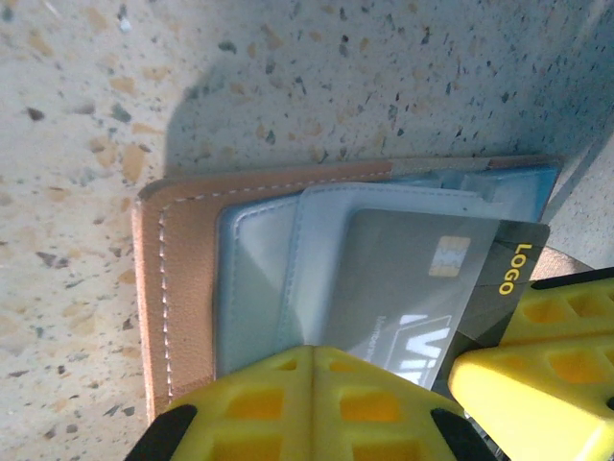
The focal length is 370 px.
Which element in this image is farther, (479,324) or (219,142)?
(479,324)

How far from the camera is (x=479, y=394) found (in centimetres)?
10.5

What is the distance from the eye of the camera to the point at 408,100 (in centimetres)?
8.8

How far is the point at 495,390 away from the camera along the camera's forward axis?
10.1cm

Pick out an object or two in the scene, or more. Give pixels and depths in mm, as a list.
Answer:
- open card holder [182, 279]: 66 mm
- table [77, 106]: 49 mm

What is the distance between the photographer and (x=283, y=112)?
6.9 cm

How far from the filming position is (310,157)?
3.03 inches

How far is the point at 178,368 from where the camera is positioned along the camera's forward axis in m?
0.07

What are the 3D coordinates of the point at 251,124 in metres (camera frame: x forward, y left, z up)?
(0.066, 0.010, 0.019)

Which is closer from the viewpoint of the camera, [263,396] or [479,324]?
[263,396]

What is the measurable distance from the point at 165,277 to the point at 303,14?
5.1 cm

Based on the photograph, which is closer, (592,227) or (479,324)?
(479,324)

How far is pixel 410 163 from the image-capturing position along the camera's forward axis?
0.318ft

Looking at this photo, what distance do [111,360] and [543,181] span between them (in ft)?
0.46

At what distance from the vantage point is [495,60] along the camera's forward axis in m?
0.10

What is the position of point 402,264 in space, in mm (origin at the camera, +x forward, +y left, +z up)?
(90, -23, -8)

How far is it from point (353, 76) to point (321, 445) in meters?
0.07

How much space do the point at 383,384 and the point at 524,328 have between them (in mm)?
64
